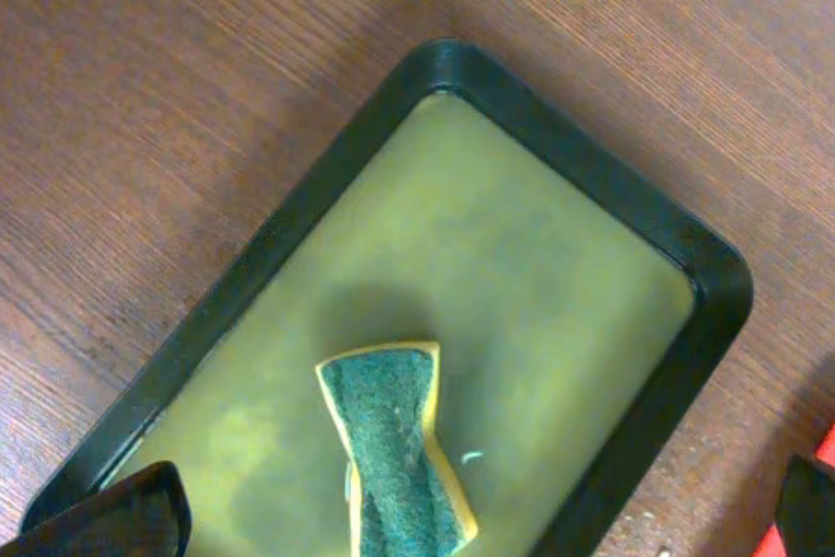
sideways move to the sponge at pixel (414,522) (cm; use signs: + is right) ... -3.0
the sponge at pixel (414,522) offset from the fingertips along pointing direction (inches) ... 4.3
